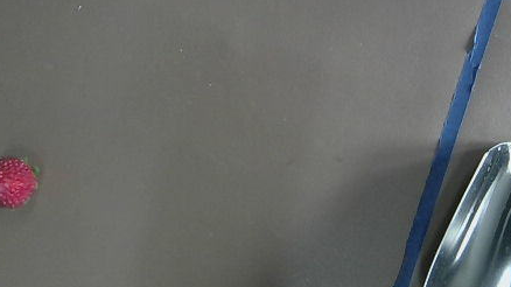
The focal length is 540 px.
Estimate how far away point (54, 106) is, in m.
0.357
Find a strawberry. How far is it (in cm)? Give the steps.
Position in the image: (9, 177)
Edge pixels: (9, 158), (9, 207)
Size in pixels = 207 - 158 = 49 px
Actual size ≈ 3.1 cm
Distance from the camera = focal length · actual size / size in pixels = 540 · 3.1 / 49 = 34.2 cm
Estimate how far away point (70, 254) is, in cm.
35.6
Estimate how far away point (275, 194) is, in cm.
35.0
